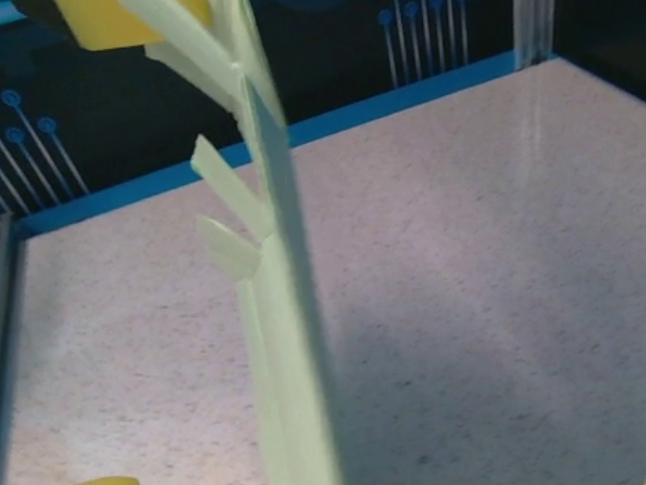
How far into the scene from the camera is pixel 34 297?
1.990ft

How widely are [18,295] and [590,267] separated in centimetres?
55.1

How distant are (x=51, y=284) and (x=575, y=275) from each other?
0.508m

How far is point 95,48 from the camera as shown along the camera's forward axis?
6.68 inches

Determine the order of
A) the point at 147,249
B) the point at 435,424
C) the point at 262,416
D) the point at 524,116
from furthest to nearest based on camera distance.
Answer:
1. the point at 524,116
2. the point at 147,249
3. the point at 262,416
4. the point at 435,424

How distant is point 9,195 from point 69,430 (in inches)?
15.60

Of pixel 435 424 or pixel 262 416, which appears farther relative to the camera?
pixel 262 416

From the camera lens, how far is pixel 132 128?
29.48 inches

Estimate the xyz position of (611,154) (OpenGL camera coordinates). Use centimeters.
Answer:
(30.0, 9.2, -58.5)

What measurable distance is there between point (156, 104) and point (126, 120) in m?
0.041

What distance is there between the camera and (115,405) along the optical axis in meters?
0.468

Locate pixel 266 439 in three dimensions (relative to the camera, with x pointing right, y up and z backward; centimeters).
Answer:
(-4.0, -14.1, -41.0)

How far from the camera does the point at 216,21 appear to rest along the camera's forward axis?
160 millimetres

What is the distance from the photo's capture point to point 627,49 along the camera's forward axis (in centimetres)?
68.2

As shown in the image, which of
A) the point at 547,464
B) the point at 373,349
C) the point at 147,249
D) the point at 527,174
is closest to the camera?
the point at 547,464

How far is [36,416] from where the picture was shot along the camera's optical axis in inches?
18.82

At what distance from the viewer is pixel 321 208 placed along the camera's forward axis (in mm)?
620

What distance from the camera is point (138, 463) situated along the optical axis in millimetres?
419

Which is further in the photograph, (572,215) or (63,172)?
(63,172)

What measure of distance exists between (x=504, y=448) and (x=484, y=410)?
1.27 inches

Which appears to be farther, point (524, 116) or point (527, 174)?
point (524, 116)

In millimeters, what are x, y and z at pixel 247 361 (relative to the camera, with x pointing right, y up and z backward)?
(-61, -97, -475)

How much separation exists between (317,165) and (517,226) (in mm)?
256
